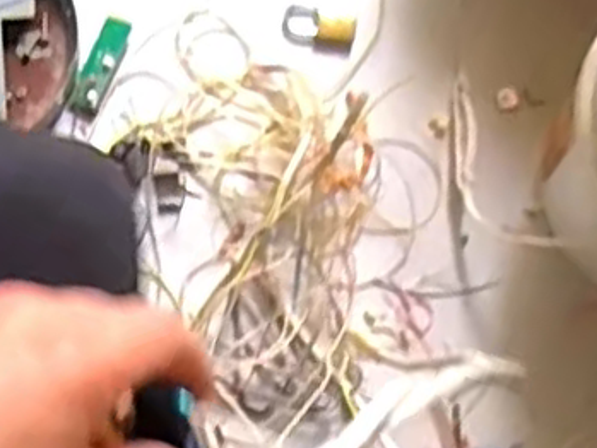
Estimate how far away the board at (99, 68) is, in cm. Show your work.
Opposite edges: (122, 19), (76, 117)
Actual size ~ 8.7 cm
Size in pixels = sqrt((122 - 76)**2 + (117 - 19)**2) = 108 px
Focal length ~ 1060 px
Depth = focal length * actual size / size in pixels = 1060 * 8.7 / 108 = 85.4 cm
